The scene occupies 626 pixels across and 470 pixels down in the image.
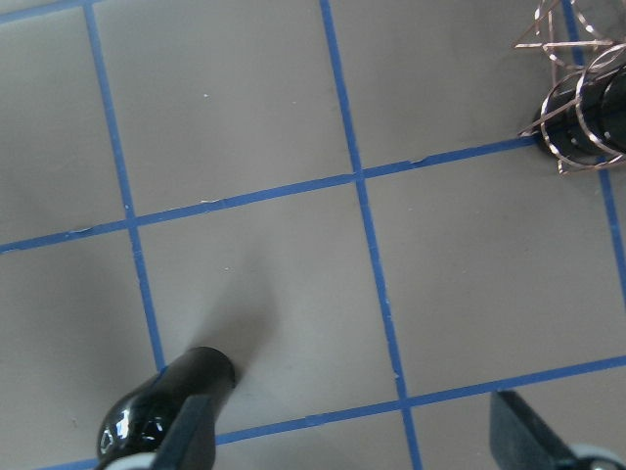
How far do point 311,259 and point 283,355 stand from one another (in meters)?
0.102

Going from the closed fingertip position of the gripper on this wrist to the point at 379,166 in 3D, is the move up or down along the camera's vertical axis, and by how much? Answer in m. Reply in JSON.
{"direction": "up", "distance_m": 0.126}

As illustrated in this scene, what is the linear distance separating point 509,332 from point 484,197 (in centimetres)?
13.8

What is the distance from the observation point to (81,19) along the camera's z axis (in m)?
0.466

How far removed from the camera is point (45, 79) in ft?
1.537

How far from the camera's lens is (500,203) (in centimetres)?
45.2

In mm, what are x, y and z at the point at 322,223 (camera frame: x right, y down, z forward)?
(3, -8, 459)

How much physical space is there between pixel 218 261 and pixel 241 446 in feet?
0.627

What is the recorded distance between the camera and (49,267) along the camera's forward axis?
0.471 meters

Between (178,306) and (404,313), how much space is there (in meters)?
0.231

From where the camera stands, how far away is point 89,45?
46.6 centimetres

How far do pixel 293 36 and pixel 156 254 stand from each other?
0.863ft

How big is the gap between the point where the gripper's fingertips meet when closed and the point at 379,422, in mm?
331

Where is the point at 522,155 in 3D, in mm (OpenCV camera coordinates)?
(204, -77, 451)

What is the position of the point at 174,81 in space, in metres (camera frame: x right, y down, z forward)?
(-0.148, -0.154, 0.464)

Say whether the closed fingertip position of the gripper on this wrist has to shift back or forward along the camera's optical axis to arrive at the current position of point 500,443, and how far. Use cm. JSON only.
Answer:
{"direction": "back", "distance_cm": 2.1}

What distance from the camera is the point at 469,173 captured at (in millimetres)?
453

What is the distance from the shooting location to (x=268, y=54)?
18.09 inches

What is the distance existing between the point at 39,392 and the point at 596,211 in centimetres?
60.1

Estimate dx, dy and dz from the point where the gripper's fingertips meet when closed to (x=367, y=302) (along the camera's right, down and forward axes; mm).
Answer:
(38, 11, 299)

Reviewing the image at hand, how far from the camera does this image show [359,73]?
456mm

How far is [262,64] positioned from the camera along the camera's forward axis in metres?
0.460
